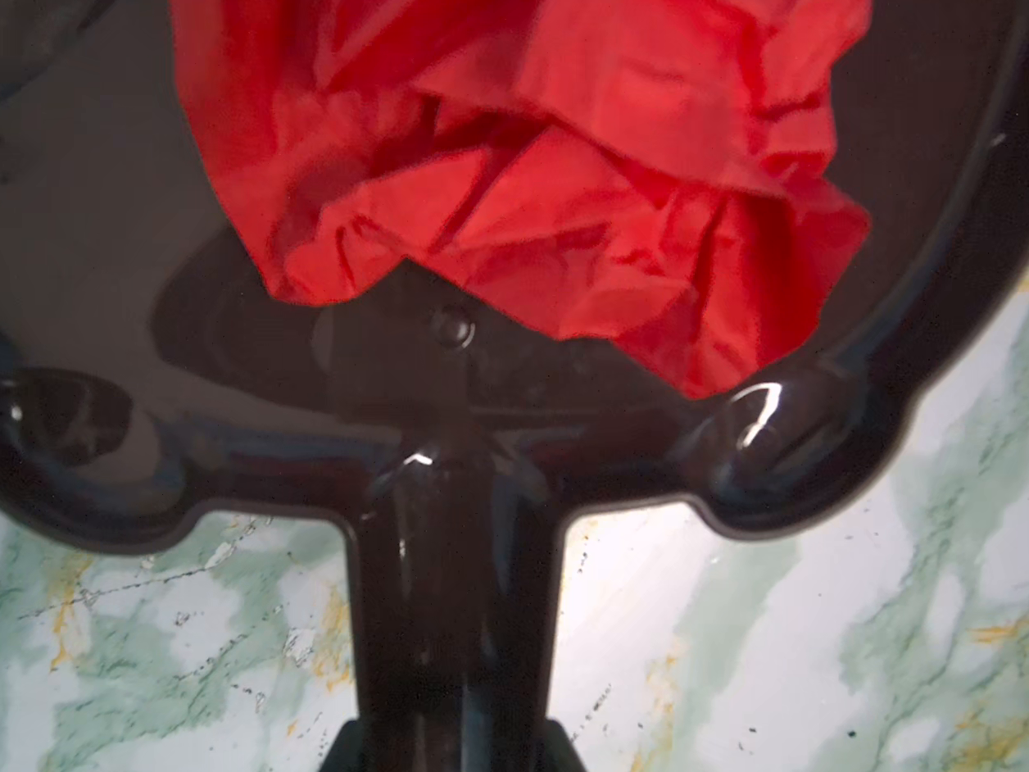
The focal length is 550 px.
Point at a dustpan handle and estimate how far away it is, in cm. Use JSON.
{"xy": [460, 740], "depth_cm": 8.1}
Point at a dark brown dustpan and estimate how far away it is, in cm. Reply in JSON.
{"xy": [2, 220], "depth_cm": 7.2}
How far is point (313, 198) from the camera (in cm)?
6.3
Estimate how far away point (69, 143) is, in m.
0.07
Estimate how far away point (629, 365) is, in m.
0.07
